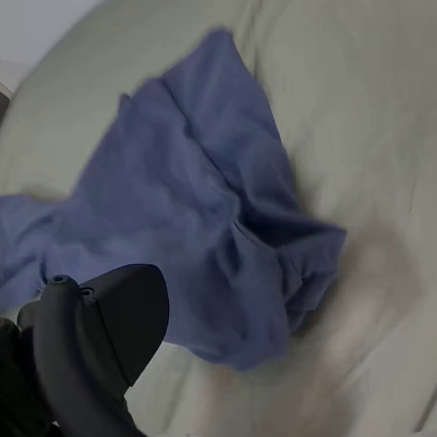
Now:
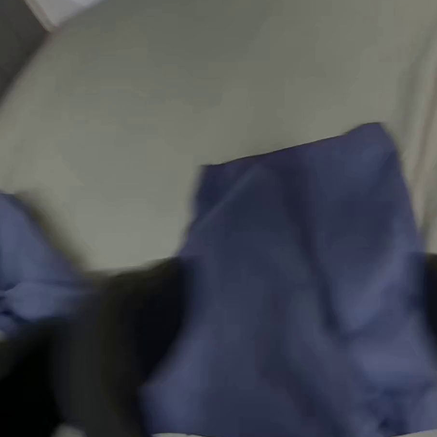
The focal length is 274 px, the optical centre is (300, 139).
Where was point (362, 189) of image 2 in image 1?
[211, 62]
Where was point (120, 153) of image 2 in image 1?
[75, 122]
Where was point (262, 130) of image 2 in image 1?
[155, 62]
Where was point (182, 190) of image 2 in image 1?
[110, 116]
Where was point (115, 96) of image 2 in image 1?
[68, 97]
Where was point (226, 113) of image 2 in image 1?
[135, 65]
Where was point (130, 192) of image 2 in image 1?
[82, 137]
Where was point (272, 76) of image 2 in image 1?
[162, 34]
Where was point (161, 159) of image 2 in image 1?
[98, 109]
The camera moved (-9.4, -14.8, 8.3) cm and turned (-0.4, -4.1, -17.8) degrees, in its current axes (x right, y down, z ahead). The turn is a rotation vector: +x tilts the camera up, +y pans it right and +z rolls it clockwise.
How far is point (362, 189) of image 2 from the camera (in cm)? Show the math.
Match in image 1: (211, 62)
Lens distortion: too large to triangulate
Estimated depth: about 20.5 cm
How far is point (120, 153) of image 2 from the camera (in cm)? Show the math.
Match in image 1: (75, 122)
Lens distortion: too large to triangulate
Estimated depth: about 27.4 cm
